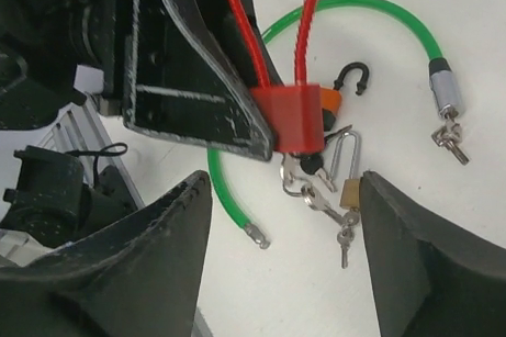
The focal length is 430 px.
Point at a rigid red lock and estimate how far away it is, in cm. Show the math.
Location: (292, 110)
Endpoints: (285, 86), (289, 153)
Size in the image = sqrt((289 - 285)^2 + (153 - 86)^2) = 67 px
Physical size ≈ 3.0 cm
Distance from the camera = focal length * physical size / size in the image = 430 * 3.0 / 67 = 19.3 cm
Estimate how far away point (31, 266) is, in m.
0.069
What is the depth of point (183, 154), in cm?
53.4
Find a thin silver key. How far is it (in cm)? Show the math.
Location: (314, 198)
Endpoints: (302, 187), (341, 226)
Size in the image = sqrt((341 - 302)^2 + (226 - 187)^2) = 55 px
Physical size ≈ 5.2 cm
Distance from the camera = focal length * physical size / size in the image = 430 * 5.2 / 55 = 40.7 cm
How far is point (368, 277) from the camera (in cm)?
34.9
